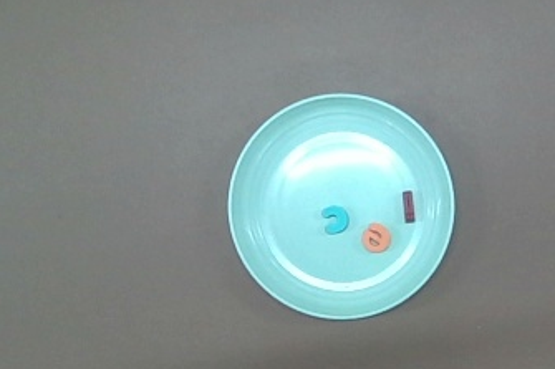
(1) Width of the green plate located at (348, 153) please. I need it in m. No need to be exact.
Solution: 0.20
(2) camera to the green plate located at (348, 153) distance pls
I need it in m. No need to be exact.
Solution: 0.57
